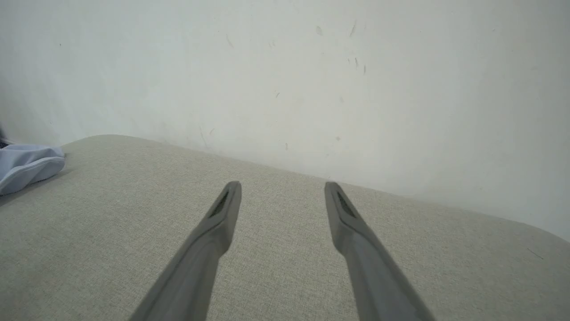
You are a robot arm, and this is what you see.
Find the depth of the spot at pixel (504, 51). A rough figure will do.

About 0.34m.

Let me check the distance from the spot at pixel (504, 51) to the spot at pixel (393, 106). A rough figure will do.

approx 0.19m

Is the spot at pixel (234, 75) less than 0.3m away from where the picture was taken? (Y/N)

N

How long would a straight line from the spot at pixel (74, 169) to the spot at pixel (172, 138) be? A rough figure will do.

Estimated: 0.32m.

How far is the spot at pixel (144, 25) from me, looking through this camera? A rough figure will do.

Depth: 0.55m.

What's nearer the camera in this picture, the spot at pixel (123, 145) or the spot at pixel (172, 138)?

Going with the spot at pixel (123, 145).

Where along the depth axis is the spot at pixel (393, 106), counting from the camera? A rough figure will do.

0.44m from the camera.

